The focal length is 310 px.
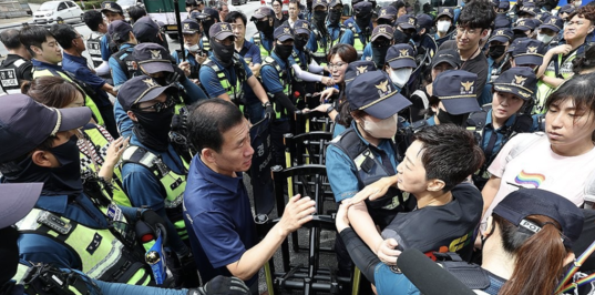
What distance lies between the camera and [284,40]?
4.38 meters

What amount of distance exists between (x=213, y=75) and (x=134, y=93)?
1.50m

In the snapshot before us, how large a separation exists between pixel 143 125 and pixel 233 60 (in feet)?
6.27

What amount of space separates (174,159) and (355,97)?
4.88ft

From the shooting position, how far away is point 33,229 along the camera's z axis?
1.39 metres

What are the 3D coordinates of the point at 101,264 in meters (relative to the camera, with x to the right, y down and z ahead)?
(-0.97, 0.58, 1.57)

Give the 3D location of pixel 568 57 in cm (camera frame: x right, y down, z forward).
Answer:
(360, -119, 398)

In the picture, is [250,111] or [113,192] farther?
[250,111]

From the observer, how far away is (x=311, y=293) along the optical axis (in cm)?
233

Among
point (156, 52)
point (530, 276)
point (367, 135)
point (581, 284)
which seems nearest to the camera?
point (530, 276)

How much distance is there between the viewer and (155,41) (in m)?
4.70

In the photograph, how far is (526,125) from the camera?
248 centimetres

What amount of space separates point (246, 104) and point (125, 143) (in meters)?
1.98

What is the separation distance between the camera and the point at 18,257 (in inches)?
44.1

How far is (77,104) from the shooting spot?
2640 mm

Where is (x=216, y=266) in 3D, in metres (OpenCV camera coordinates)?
(-0.43, 0.64, 1.66)

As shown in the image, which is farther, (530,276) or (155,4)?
(155,4)

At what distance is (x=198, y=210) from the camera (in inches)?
66.6

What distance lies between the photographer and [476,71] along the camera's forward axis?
3.39 metres

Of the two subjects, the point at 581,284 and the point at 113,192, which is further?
the point at 113,192

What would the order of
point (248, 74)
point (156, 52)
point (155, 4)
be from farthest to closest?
point (155, 4) → point (248, 74) → point (156, 52)

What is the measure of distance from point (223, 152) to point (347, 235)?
0.83 m

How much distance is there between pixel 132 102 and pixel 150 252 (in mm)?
1168
